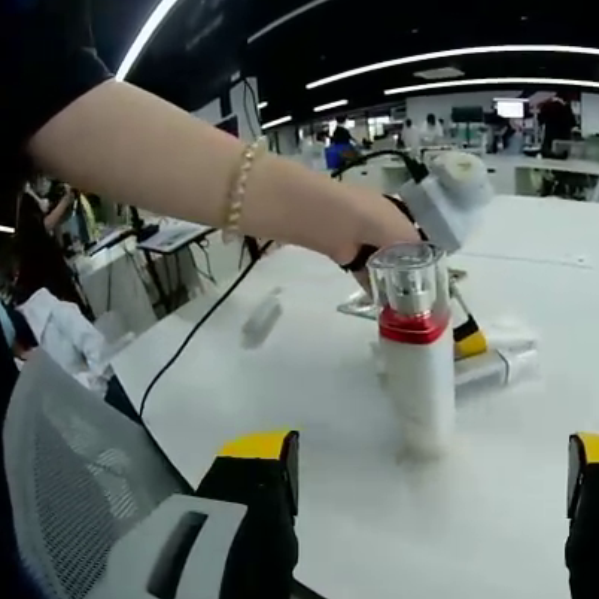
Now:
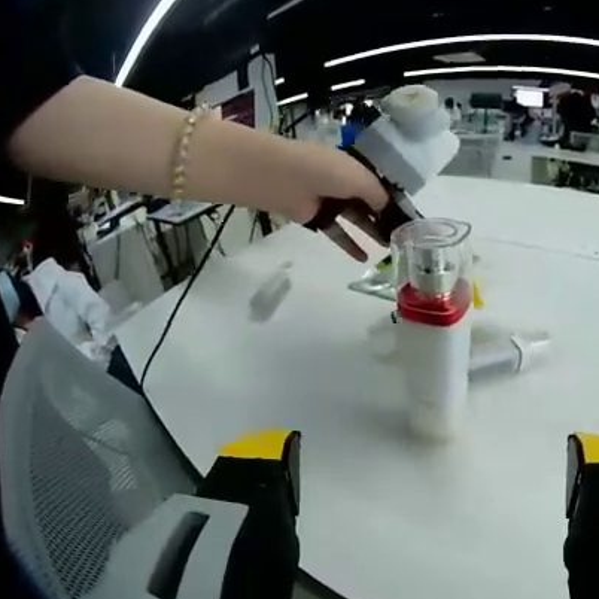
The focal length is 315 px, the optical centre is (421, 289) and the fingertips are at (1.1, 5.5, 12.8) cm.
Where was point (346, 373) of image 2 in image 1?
[338, 394]
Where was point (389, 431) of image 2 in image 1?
[382, 447]
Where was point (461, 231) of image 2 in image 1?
[436, 252]
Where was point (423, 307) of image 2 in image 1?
[403, 327]
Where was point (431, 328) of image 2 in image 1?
[412, 347]
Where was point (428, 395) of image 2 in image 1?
[415, 412]
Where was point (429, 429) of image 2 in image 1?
[419, 445]
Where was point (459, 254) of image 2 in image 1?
[435, 273]
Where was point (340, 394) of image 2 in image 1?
[333, 414]
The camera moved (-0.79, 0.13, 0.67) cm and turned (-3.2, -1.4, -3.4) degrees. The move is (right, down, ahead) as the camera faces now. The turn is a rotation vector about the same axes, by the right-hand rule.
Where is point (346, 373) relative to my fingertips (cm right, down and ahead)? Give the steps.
In image 1: (338, 394)
Lens distortion: small
Without the rotation = (338, 394) rotated by (3.2, 1.4, 3.4) degrees = (342, 369)
Shift in x = 342 - 346 = -4 px, too small to triangulate
Estimated depth ≈ 30.5 cm
Right of the camera ≈ -7.6 cm
Down from the camera ≈ 8.5 cm
From the fingertips = (right, down, depth) - fingertips = (-7.6, 8.5, 30.5) - (1.1, 5.5, 12.8) = (-8.7, 3.0, 17.7) cm
Between the fingers? no
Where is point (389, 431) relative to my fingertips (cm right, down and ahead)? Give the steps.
In image 1: (382, 447)
Lens distortion: too large to triangulate
Estimated depth ≈ 24.3 cm
Right of the camera ≈ -2.7 cm
Down from the camera ≈ 11.8 cm
From the fingertips = (right, down, depth) - fingertips = (-2.7, 11.8, 24.3) - (1.1, 5.5, 12.8) = (-3.8, 6.3, 11.5) cm
Between the fingers? no
